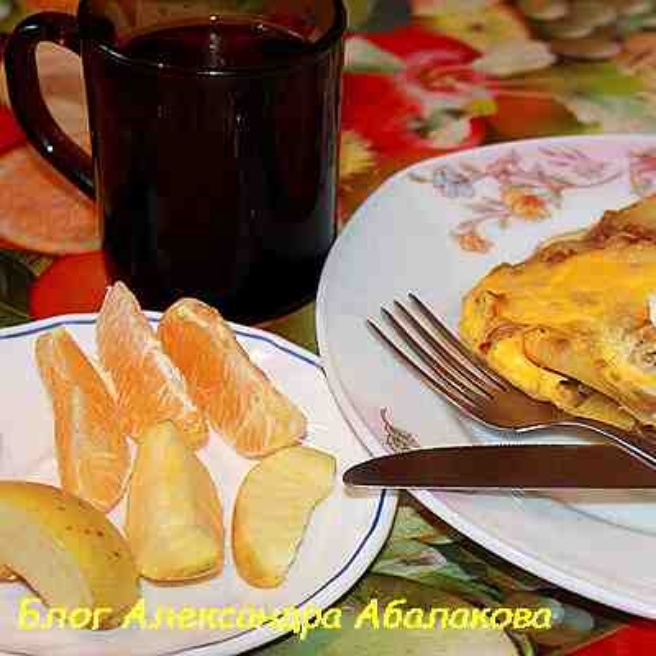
- Find the depth of the peeled orange segment at (82,422). (Unit: mm)
= 582
